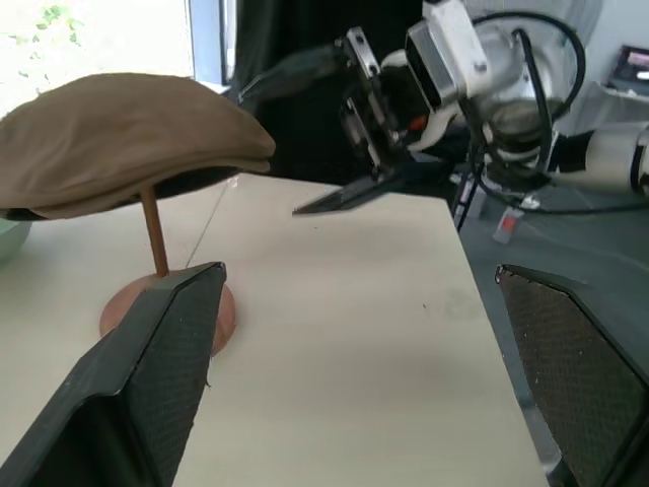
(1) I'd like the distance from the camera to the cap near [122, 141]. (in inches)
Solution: 10.3
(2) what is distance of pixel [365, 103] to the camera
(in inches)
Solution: 11.5
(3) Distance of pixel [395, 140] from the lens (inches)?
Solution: 11.6
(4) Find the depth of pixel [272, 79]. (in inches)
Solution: 11.9
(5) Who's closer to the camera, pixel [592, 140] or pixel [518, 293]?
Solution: pixel [518, 293]
